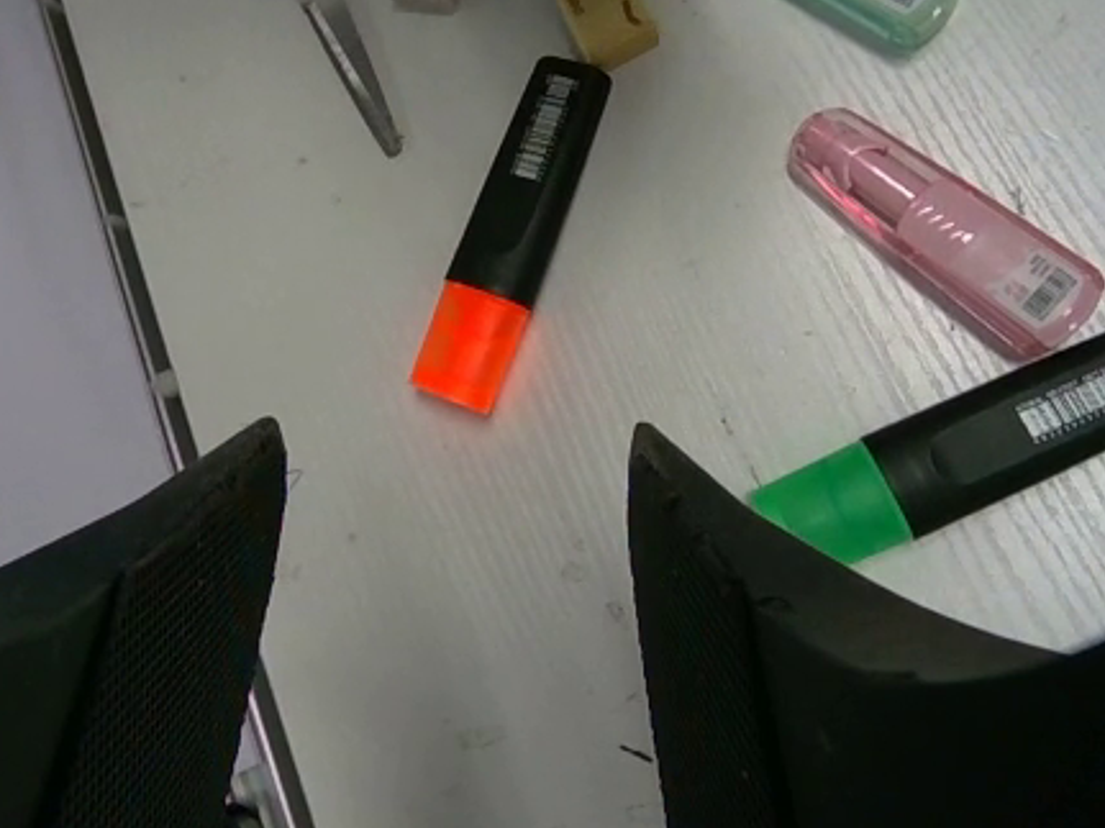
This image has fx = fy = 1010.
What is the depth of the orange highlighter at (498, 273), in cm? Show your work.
Actual span ≈ 10.7 cm
Edge pixels: (446, 404), (583, 61)
Span in pixels = √((583 − 446)² + (404 − 61)²) = 369 px
Depth = focal length × actual span / span in pixels = 1010 × 10.7 / 369 = 29.3 cm
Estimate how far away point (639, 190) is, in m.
0.291
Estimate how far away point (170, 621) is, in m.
0.098
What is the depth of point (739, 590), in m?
0.086
